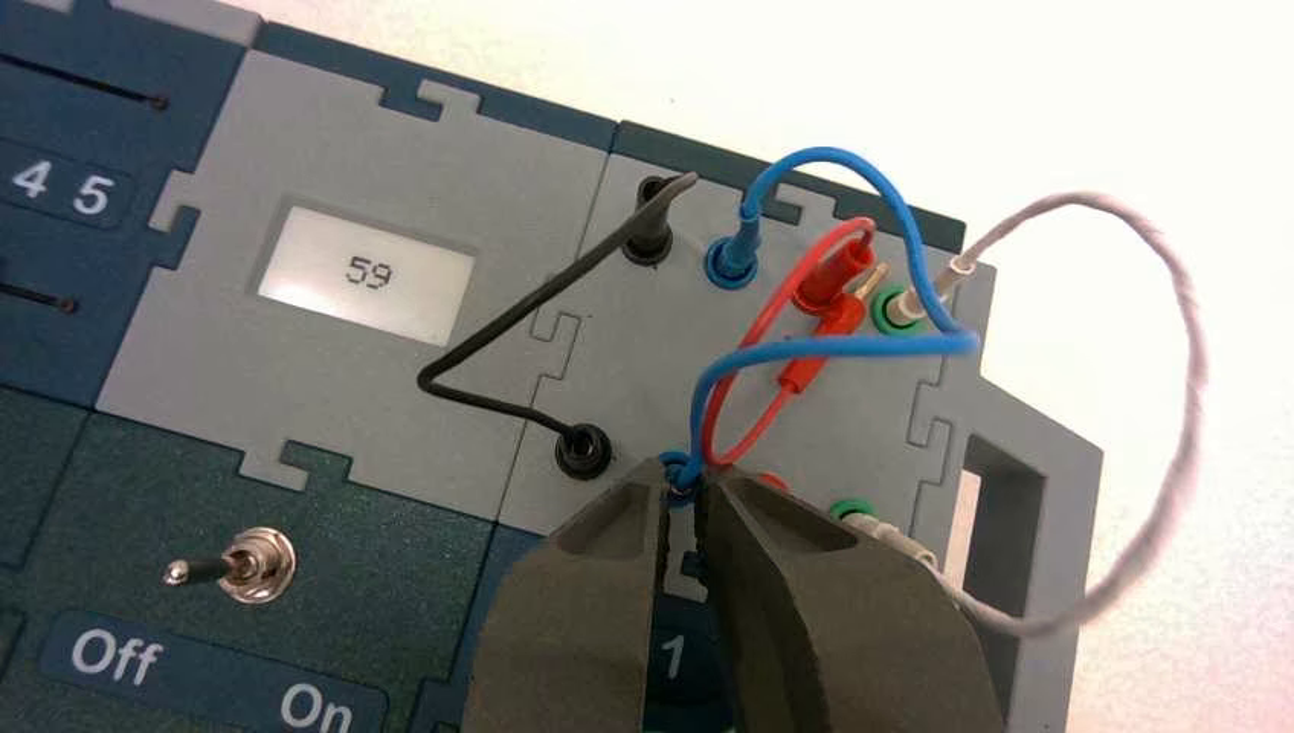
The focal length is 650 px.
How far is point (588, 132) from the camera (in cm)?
17.7
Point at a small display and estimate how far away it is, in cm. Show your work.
Location: (357, 274)
Edges: (275, 249), (462, 303)
Size in pixels = √((462 - 275)² + (303 - 249)²) = 195 px
Real size ≈ 4.9 cm
Distance = focal length · real size / size in pixels = 650 · 4.9 / 195 = 16.3 cm
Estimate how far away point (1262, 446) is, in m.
0.26
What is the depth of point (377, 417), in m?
0.16
